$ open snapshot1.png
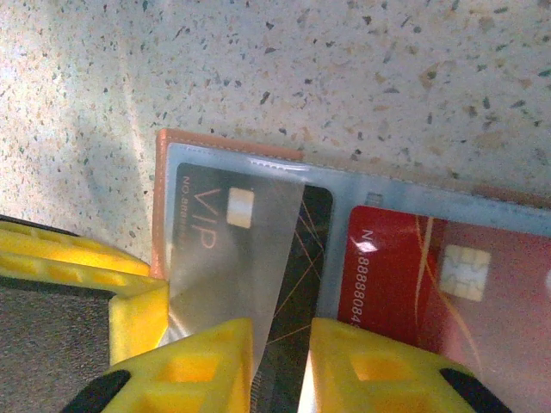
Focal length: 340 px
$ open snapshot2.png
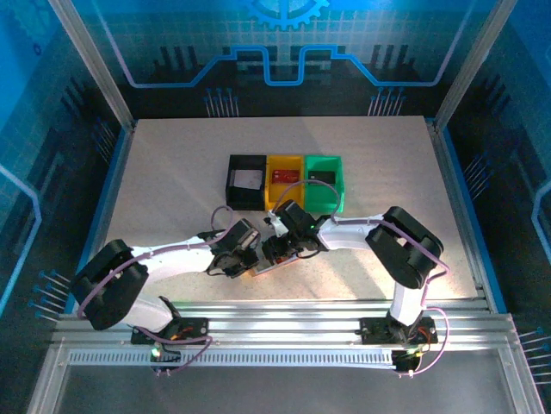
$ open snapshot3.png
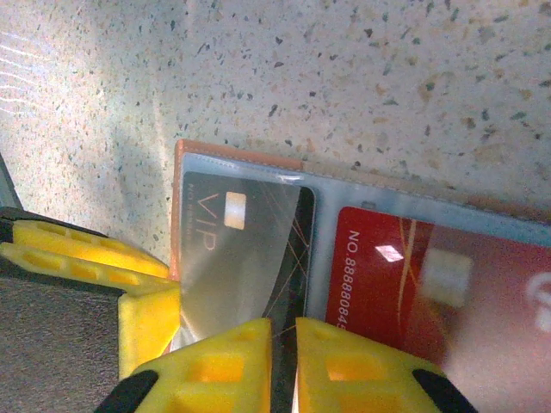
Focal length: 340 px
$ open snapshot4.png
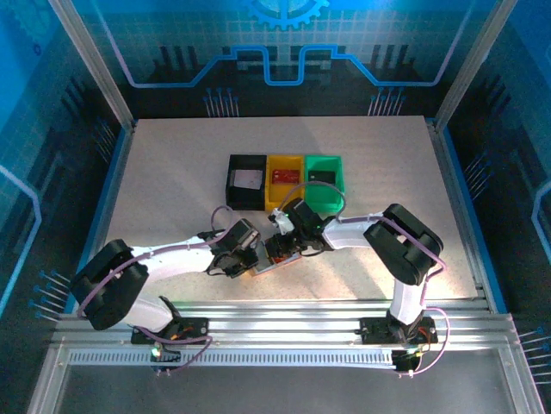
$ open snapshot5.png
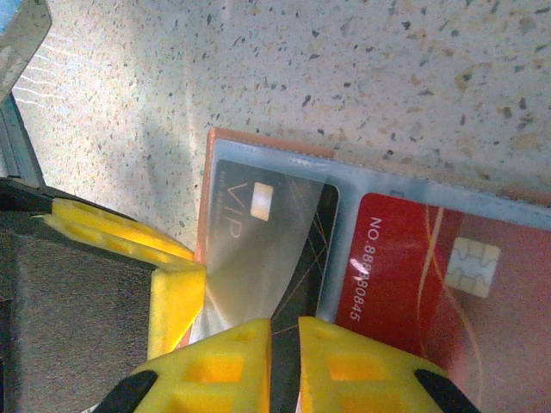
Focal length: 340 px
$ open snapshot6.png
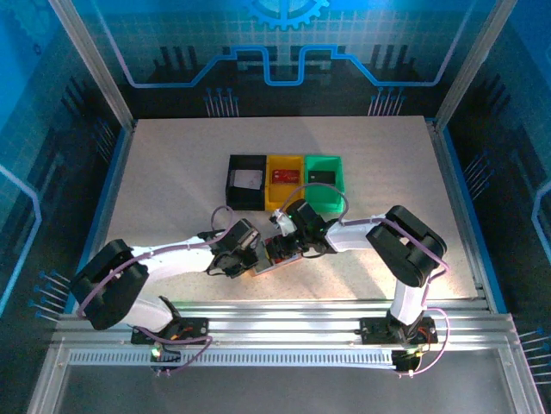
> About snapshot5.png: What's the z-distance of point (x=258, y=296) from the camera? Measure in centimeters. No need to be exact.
11 centimetres
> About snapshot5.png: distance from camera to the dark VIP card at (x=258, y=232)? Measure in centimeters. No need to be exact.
11 centimetres
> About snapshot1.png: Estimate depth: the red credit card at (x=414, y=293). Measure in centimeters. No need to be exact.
8 centimetres
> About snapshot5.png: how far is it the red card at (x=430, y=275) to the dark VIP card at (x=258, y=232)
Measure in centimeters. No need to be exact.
6 centimetres
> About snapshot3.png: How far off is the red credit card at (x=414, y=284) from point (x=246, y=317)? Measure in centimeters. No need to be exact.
5 centimetres
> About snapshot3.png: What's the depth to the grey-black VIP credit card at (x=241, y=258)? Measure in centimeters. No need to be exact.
10 centimetres
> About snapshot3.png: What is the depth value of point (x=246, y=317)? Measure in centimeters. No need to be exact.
10 centimetres
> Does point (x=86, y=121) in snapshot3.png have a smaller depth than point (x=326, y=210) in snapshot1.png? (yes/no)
No
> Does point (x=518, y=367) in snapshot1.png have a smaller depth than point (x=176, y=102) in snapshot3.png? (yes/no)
Yes
